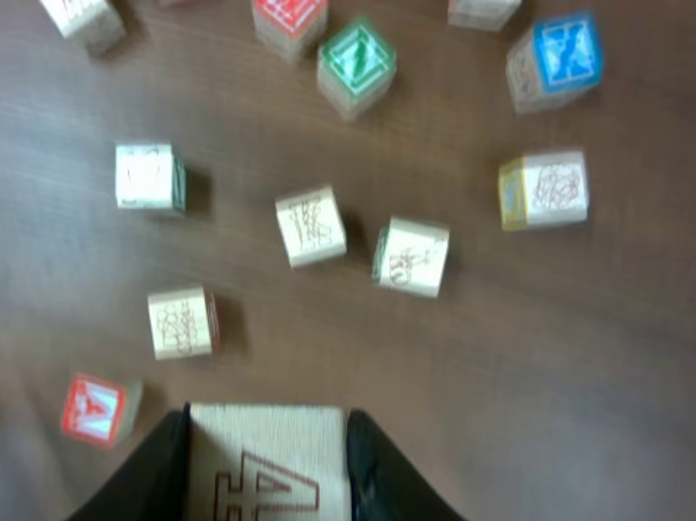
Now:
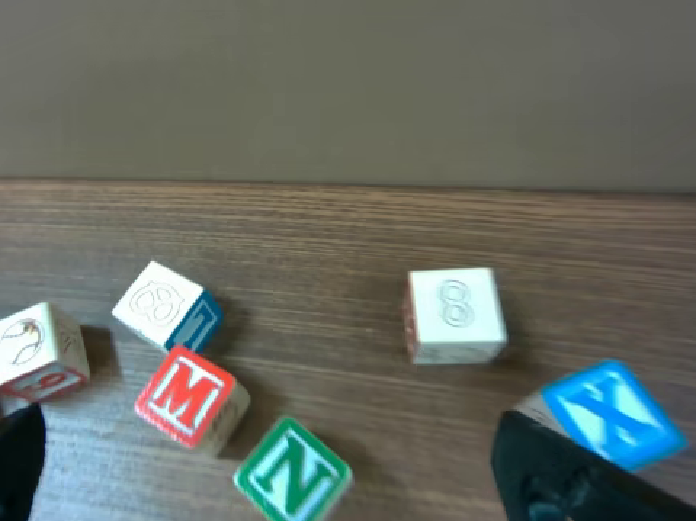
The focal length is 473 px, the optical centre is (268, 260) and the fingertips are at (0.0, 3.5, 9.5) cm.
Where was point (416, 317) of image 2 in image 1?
out of view
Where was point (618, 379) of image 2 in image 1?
[585, 26]
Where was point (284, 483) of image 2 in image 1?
[352, 56]
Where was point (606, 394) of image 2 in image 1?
[573, 35]
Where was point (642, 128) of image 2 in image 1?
out of view
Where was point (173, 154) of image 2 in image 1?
out of view
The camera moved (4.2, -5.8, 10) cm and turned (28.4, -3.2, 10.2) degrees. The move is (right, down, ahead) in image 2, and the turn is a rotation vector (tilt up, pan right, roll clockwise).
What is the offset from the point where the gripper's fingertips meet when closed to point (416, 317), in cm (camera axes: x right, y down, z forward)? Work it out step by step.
Match in image 1: out of view, so can't triangulate
Depth ≈ 17.7 cm
Right of the camera = (x - centre x) * depth / focal length = (416 - 268) * 17.7 / 473 = 5.5 cm
Down from the camera = (y - centre y) * depth / focal length = (317 - 260) * 17.7 / 473 = 2.1 cm
Offset = (right, down, depth) - fingertips = (5.5, 2.1, 17.7) - (0.0, 3.5, 9.5) = (5.5, -1.4, 8.2) cm
Would closing now pinch that exact spot? no
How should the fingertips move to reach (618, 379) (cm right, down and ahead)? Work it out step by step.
Match in image 1: (585, 26)
Lens distortion: small
With the camera's turn undone = (585, 26) rotated by (-28.4, 3.2, -10.2) degrees = (557, 225)
Parallax in y = 225 - 379 = -154 px
Pixels from centre = 225 - 260 = -35 px
Depth = (focal length * move down - pixels from centre * move ahead) / parallax = (473 * (-5.8) - (-35) * 10) / (-154) = (-2743.4 - (-350)) / (-154) = -2393.4 / (-154) = 15.5 cm
Right of the camera ≈ 11.6 cm
Down from the camera ≈ 4.0 cm
Offset = (right, down, depth) - fingertips = (11.6, 4.0, 15.5) - (0.0, 3.5, 9.5) = (11.6, 0.5, 6.0) cm
Would closing now pinch that exact spot? no
